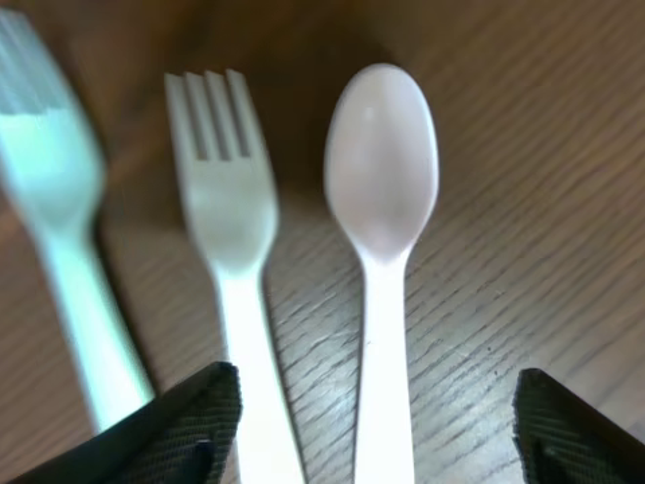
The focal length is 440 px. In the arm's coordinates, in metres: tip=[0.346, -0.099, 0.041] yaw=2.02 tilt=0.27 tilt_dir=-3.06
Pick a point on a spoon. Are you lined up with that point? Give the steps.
Spoon: at (380, 149)
Going straight down, the gripper lands at: (360, 320)
Error right in the image ≈ 0.005 m
Error up in the image ≈ 0.055 m
Image right, in the arm's axes = (cos(yaw), sin(yaw)) = (cos(2.02), sin(2.02)) = (-0.434, 0.901)
Image up, in the arm's axes = (-sin(yaw), cos(yaw)) = (-0.901, -0.434)
Move = error right × image right + error up × image up = 0.005 × (-0.434, 0.901) + 0.055 × (-0.901, -0.434) = (-0.052, -0.019) m
New position = tip + move = (0.346, -0.099) + (-0.052, -0.019) = (0.294, -0.118) m
Distance to move = √((-0.052)² + (-0.019)²) = 0.055 m
Lined up (within 0.02 m)? 0.055 ≥ 0.02, so no
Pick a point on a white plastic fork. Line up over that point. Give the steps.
White plastic fork: at (222, 159)
Going straight down, the gripper lands at: (360, 320)
Error right in the image ≈ -0.041 m
Error up in the image ≈ 0.052 m
Image right, in the arm's axes = (cos(yaw), sin(yaw)) = (cos(2.02), sin(2.02)) = (-0.434, 0.901)
Image up, in the arm's axes = (-sin(yaw), cos(yaw)) = (-0.901, -0.434)
Move = error right × image right + error up × image up = -0.041 × (-0.434, 0.901) + 0.052 × (-0.901, -0.434) = (-0.029, -0.060) m
New position = tip + move = (0.346, -0.099) + (-0.029, -0.060) = (0.317, -0.159) m
Distance to move = √((-0.029)² + (-0.060)²) = 0.067 m
Lined up before the move (within 0.02 m)? 0.067 ≥ 0.02, so no
